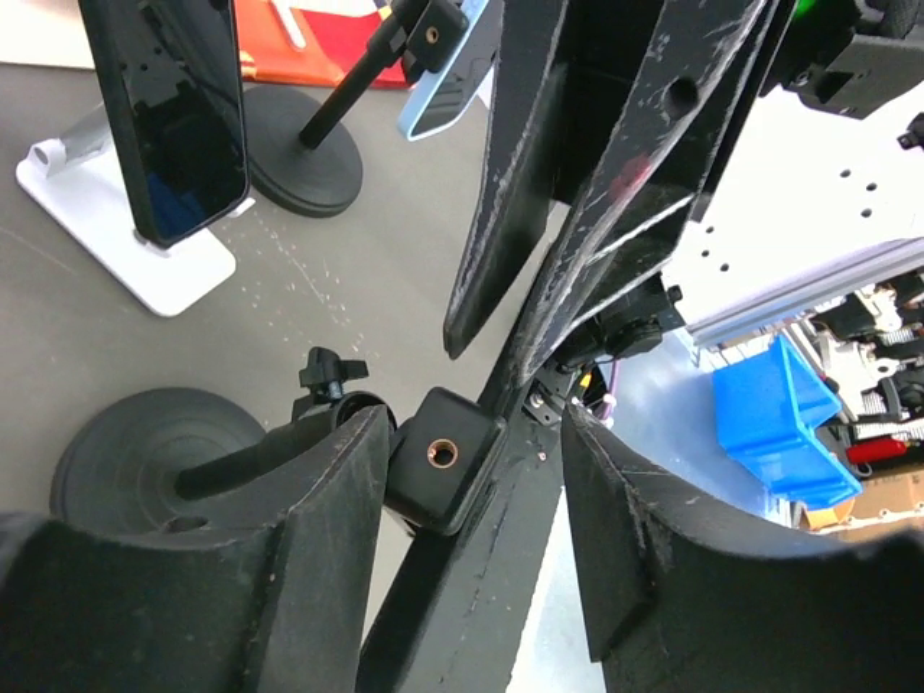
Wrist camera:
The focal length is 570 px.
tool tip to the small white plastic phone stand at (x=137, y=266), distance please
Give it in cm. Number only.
26.6
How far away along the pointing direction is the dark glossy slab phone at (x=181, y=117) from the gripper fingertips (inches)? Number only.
6.6
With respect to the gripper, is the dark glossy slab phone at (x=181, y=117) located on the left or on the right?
left
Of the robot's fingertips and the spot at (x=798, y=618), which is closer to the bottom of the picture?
the spot at (x=798, y=618)
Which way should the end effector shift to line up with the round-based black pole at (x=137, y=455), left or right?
left
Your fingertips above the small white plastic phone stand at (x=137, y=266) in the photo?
no
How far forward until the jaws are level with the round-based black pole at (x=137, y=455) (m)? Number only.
0.057
